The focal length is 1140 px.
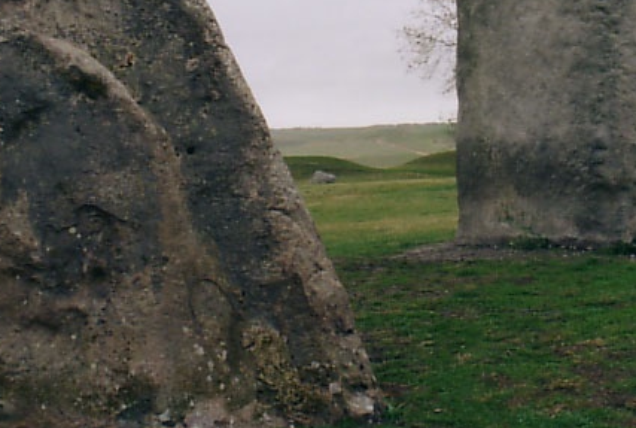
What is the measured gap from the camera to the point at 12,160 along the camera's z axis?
18.4ft

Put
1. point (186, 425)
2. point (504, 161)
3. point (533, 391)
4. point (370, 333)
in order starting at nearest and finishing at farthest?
point (186, 425) < point (533, 391) < point (370, 333) < point (504, 161)

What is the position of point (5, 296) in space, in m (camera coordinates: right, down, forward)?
(-1.48, 0.39, 5.53)

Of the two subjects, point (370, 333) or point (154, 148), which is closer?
point (154, 148)

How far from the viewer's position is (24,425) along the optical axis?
539 centimetres

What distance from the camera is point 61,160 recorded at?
5640 mm

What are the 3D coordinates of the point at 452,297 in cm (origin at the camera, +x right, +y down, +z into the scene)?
(117, 73, 996)

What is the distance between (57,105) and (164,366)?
137cm

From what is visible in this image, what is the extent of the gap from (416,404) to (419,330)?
223 cm

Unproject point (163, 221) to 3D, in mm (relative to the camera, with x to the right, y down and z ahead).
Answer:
(-769, 35, 5741)

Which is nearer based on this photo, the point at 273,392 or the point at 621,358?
the point at 273,392

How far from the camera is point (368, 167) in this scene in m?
45.8

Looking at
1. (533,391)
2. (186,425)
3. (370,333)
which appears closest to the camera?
(186,425)

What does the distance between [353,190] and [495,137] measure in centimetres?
1619

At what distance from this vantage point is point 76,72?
18.5 ft

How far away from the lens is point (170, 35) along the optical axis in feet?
19.2

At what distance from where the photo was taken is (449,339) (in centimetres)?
822

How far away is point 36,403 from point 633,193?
27.3 feet

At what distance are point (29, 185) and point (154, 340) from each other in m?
0.96

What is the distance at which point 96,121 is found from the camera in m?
5.67

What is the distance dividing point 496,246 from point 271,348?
301 inches

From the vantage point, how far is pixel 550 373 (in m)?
7.07

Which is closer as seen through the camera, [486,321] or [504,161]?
[486,321]
